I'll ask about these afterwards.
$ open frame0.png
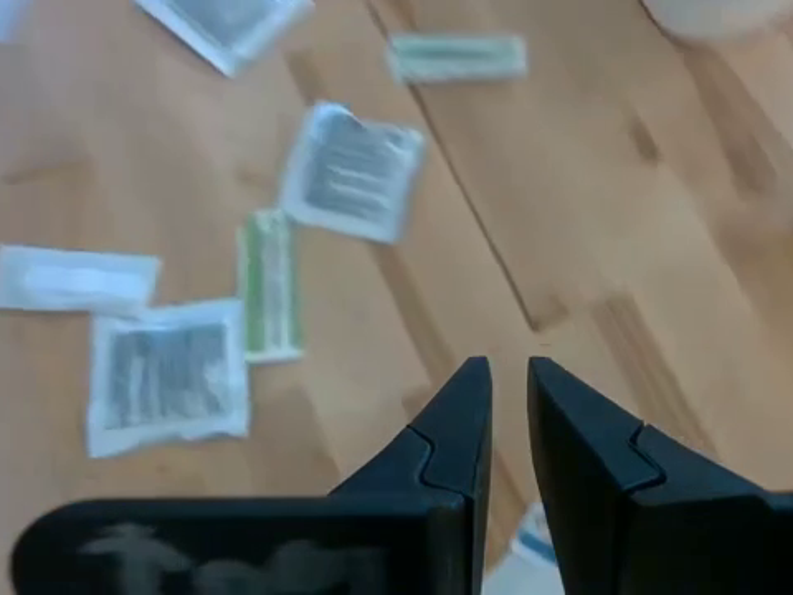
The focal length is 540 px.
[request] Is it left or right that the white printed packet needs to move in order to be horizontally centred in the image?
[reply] right
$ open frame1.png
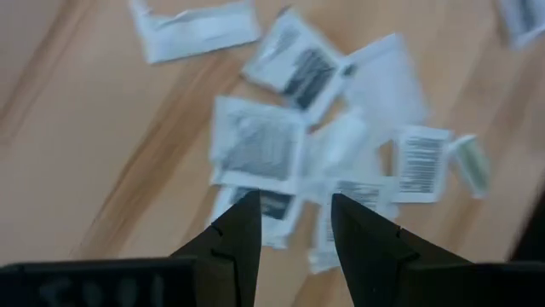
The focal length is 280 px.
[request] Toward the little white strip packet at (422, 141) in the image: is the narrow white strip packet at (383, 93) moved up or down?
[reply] down
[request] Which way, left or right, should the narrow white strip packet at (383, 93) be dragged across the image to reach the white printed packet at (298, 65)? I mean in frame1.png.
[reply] left
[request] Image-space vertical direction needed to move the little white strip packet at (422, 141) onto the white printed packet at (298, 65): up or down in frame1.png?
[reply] up
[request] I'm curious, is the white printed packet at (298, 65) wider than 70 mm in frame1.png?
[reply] nope
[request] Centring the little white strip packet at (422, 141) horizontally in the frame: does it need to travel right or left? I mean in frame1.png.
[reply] left
